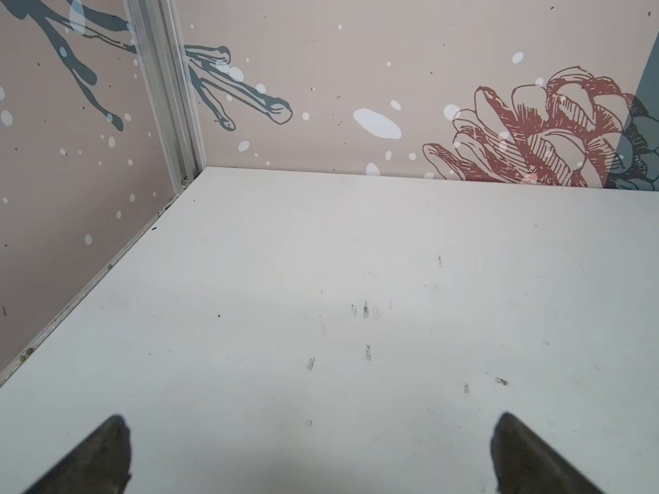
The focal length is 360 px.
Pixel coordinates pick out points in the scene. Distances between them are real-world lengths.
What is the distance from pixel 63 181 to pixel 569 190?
0.538 m

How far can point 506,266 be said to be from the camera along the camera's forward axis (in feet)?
1.060

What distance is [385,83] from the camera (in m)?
0.436

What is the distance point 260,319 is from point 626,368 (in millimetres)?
246

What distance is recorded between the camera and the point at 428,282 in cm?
30.8

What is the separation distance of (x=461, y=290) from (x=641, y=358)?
11.4 cm

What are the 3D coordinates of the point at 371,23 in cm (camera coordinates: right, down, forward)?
(4.7, -24.2, 40.4)

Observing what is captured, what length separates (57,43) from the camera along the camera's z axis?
312 millimetres

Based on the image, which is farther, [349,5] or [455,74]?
[455,74]

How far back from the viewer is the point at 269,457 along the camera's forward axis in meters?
0.204

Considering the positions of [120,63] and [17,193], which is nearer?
[17,193]

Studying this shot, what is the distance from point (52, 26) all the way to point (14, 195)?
5.91 inches

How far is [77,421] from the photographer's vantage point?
218 millimetres

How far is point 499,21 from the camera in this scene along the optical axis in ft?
1.275

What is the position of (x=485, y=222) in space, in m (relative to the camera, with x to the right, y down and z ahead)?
(0.156, -0.025, 0.374)

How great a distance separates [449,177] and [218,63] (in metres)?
0.334

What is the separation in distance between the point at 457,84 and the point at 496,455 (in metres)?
0.416

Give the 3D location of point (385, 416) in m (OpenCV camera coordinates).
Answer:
(0.032, 0.093, 0.222)

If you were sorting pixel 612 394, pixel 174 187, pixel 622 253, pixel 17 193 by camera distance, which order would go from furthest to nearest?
1. pixel 174 187
2. pixel 622 253
3. pixel 17 193
4. pixel 612 394

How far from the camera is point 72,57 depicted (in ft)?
1.080

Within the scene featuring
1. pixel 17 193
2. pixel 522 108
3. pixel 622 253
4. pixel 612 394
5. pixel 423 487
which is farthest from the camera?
pixel 522 108

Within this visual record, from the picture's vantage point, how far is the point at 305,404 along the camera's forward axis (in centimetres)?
22.7

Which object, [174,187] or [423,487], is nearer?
[423,487]
